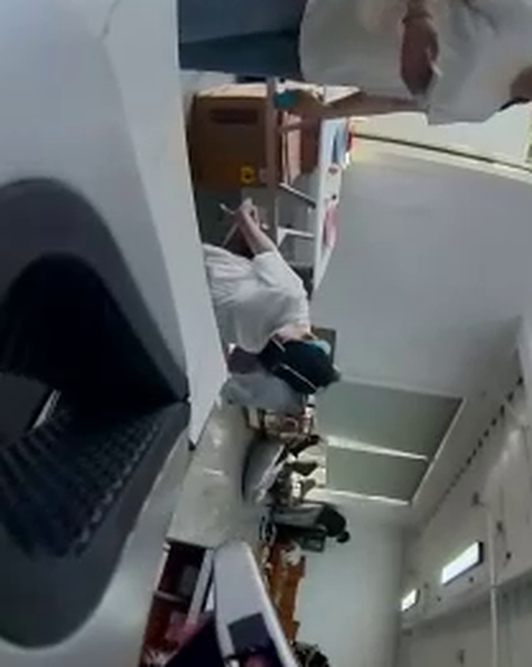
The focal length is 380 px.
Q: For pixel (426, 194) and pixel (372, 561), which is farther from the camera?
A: Pixel (372, 561).
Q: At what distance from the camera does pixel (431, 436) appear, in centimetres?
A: ~452 cm.
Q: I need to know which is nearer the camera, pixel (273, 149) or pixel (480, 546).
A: Pixel (273, 149).
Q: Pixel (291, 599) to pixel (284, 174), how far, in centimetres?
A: ~608 cm.
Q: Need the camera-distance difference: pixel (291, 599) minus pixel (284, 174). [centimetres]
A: ~324 cm.
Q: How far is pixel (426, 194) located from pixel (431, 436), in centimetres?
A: ~318 cm.
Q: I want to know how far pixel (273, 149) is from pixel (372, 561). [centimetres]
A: ~611 cm.
